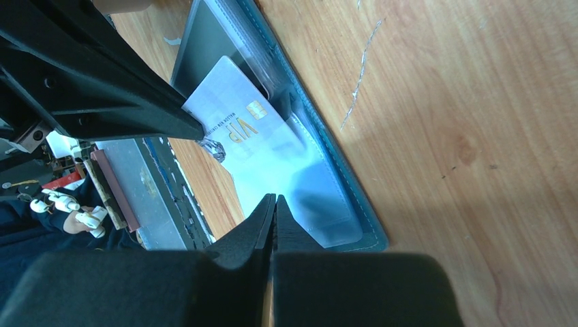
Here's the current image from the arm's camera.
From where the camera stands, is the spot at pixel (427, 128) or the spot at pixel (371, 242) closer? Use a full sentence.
Comparing the spot at pixel (427, 128) with the spot at pixel (371, 242), the nearer to the camera is the spot at pixel (427, 128).
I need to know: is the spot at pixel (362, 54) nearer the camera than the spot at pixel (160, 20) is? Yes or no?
yes
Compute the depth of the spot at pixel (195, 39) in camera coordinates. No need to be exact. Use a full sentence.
The camera sees the spot at pixel (195, 39) at a depth of 15 cm.
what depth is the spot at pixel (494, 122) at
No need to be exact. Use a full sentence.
Relative to the camera, the spot at pixel (494, 122) sits at a depth of 8 cm.
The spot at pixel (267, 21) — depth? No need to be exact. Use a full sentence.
Relative to the camera, the spot at pixel (267, 21) sits at a depth of 13 cm.
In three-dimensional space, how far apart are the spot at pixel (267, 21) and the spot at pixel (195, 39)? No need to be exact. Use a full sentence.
The direct distance between the spot at pixel (267, 21) and the spot at pixel (195, 39) works out to 4 cm.
